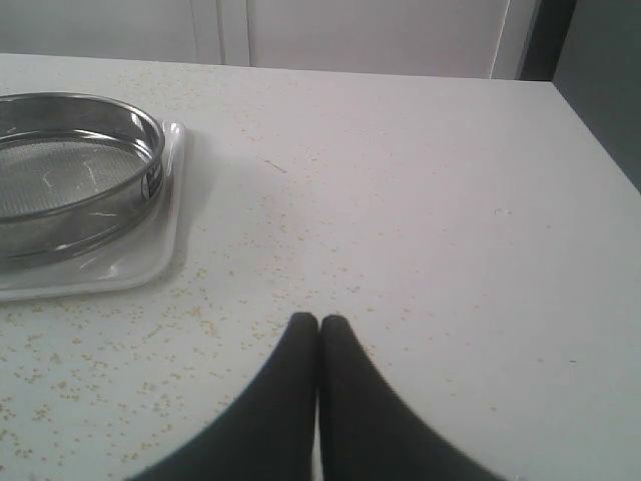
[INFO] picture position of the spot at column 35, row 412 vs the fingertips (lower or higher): Lower.
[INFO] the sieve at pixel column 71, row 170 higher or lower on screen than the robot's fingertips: Higher.
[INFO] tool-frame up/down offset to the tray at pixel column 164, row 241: Down: 8 centimeters.
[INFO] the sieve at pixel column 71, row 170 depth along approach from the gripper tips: 34 centimeters.
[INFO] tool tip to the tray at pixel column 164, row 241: 29 centimeters.
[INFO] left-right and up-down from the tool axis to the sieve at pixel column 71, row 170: Left: 22 centimeters, down: 4 centimeters.
